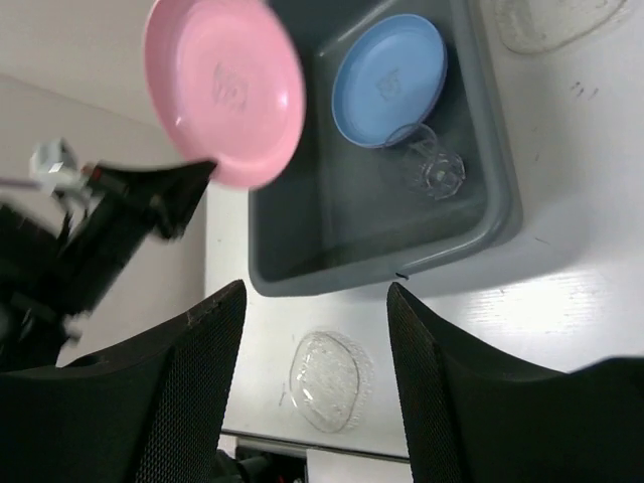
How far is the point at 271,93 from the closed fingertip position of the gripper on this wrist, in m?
0.271

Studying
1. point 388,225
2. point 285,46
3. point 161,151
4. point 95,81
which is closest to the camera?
point 285,46

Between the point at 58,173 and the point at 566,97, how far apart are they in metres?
0.540

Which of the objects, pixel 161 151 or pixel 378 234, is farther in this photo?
pixel 161 151

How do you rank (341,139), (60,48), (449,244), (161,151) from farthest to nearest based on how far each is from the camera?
(161,151), (60,48), (341,139), (449,244)

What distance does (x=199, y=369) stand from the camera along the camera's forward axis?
97 mm

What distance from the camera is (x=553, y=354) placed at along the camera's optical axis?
16.32 inches

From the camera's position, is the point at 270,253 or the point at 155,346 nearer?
the point at 155,346

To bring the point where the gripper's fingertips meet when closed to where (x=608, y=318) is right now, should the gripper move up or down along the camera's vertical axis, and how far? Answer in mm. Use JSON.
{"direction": "down", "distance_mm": 60}

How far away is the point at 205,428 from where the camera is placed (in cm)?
10.3

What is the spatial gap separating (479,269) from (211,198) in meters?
0.686

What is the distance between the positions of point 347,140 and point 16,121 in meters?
0.675

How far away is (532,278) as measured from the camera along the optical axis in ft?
1.443

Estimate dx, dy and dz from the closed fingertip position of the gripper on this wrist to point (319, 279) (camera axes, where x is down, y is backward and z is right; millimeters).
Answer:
(28, -315, -8)

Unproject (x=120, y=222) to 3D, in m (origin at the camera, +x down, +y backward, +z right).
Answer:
(-0.015, -0.385, -0.207)

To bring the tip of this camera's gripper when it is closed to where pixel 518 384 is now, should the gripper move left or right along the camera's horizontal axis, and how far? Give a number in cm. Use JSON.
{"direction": "right", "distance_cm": 2.7}

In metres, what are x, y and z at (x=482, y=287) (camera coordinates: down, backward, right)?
(0.059, -0.478, 0.184)

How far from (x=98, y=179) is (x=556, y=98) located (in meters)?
0.501

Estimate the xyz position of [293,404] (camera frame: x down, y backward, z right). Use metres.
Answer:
(0.283, -0.674, -0.065)

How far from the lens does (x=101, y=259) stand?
1.222 feet

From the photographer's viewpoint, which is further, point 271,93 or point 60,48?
point 60,48

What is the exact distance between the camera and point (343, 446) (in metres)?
0.589

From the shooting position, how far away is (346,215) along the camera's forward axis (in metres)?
0.642

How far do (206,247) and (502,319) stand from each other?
0.710 m

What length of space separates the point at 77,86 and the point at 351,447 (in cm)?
88.6

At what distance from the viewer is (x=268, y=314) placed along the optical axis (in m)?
0.754

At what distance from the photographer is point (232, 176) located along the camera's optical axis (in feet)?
1.419
